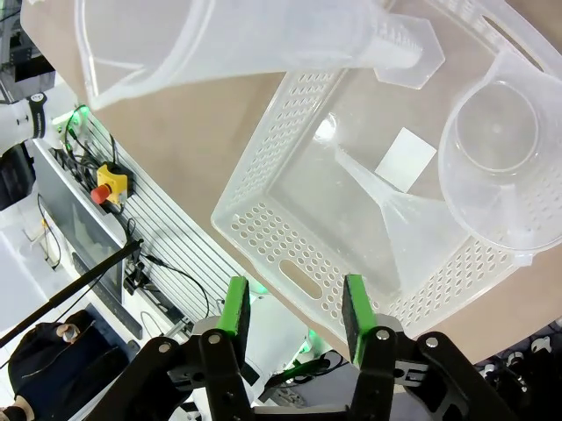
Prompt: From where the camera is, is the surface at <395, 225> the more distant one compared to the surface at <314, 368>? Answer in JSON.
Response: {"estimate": false}

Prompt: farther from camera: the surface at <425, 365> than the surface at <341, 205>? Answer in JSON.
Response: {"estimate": false}

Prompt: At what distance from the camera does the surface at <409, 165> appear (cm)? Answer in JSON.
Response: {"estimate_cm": 26.8}

